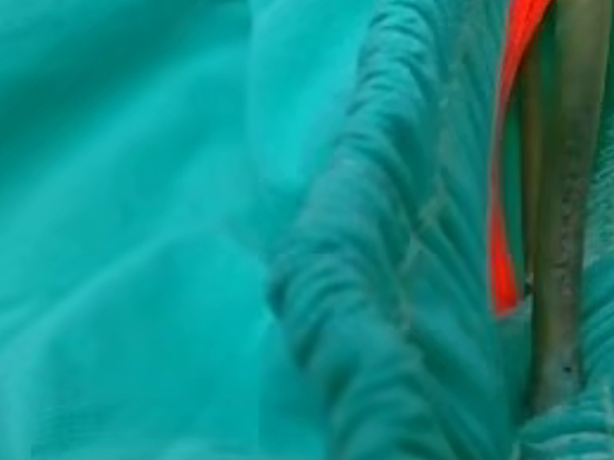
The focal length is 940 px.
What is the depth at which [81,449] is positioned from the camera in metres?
0.147

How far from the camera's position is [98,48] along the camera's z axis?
194mm

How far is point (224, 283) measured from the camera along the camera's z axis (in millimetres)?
167

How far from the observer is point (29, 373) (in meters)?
0.155

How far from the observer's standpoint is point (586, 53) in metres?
0.113

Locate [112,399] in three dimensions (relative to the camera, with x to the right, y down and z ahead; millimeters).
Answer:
(-31, 28, 153)

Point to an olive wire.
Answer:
(574,29)

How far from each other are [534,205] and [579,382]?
1.03 inches

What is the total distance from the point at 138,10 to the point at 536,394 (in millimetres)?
133

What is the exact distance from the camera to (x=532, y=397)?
91 millimetres

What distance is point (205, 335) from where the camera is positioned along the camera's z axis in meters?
0.161

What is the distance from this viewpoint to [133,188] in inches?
7.28

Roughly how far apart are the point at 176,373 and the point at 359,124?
0.090 m

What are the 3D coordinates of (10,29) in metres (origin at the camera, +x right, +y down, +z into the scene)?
(-0.057, -0.039, 0.191)
